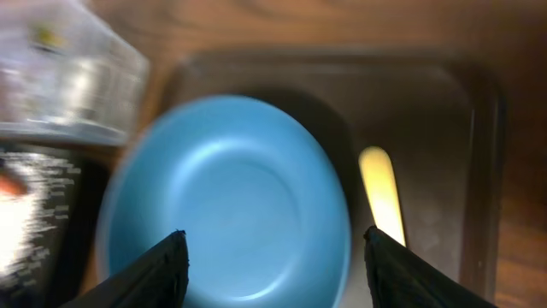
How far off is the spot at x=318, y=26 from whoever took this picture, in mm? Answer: Looks like 265mm.
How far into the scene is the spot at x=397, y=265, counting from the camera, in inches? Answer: It's 2.9in away.
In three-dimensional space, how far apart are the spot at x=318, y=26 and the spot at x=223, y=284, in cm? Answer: Roughly 25.0cm.
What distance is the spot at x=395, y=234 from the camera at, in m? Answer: Close to 0.193m.
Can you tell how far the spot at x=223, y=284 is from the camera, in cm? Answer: 23.5cm.
